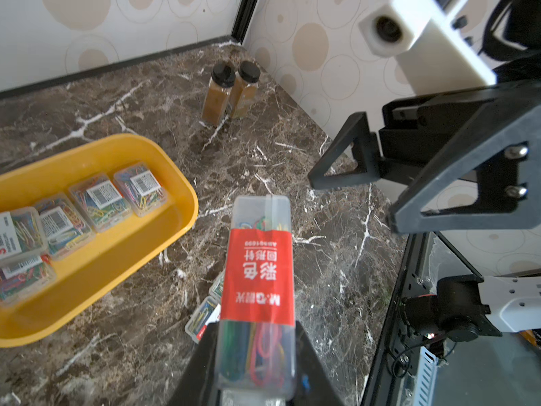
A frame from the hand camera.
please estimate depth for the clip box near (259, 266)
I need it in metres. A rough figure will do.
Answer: Approx. 0.08 metres.
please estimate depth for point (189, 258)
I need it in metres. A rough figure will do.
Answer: Approx. 0.34 metres.
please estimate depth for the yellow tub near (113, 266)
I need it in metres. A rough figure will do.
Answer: Approx. 0.29 metres.
